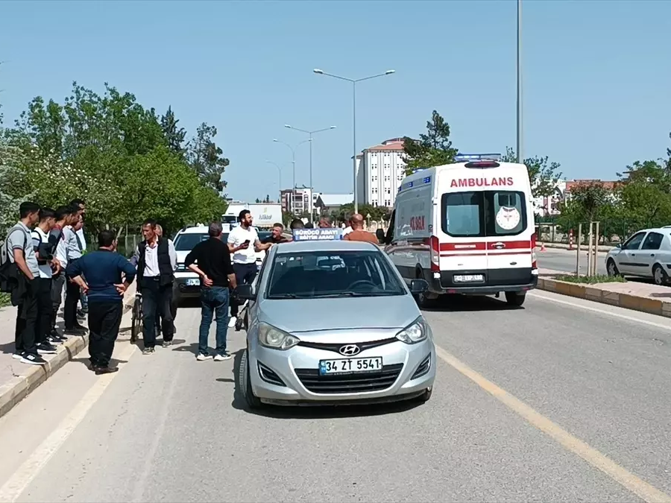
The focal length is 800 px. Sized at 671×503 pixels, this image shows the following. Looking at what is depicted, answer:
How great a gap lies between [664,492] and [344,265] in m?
4.14

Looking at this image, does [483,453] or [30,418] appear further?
[30,418]

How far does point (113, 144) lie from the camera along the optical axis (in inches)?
1930

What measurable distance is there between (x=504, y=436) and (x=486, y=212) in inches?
357

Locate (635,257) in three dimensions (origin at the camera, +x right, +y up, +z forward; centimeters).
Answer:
(808, -16, 2129)

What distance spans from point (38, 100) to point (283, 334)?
45840mm

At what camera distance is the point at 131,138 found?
178 feet

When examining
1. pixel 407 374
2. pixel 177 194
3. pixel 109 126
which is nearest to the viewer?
pixel 407 374

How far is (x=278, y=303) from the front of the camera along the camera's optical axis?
7625 mm

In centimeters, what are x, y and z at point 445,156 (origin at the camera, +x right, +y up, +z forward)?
(704, 611, 5119)

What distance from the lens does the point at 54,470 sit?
5918 mm

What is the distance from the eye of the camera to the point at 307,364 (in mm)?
6816

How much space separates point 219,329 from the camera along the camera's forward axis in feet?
33.9

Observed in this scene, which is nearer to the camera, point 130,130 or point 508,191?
point 508,191

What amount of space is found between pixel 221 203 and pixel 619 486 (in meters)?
75.7

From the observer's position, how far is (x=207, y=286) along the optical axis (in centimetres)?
1002

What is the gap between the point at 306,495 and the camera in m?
5.14

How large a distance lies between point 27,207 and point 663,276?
51.8 ft

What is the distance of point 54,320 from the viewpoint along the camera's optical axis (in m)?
10.9

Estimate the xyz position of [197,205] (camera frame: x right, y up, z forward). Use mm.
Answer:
(-8600, 2880, 50568)

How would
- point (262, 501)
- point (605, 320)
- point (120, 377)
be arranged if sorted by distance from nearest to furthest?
point (262, 501), point (120, 377), point (605, 320)

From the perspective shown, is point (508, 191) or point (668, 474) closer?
point (668, 474)

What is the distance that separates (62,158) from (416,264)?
2868 cm
